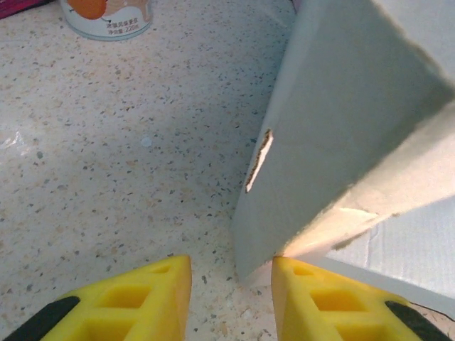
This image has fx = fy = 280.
Should the TCP slide left or right to align with the can? Reply in plain English.
The lateral correction needed for the can is to the left.
How far is the can beyond where the jaws currently end, along the gripper axis in meters? Reply in plain English.
The remaining forward travel before the fingers are even with the can is 0.177 m.
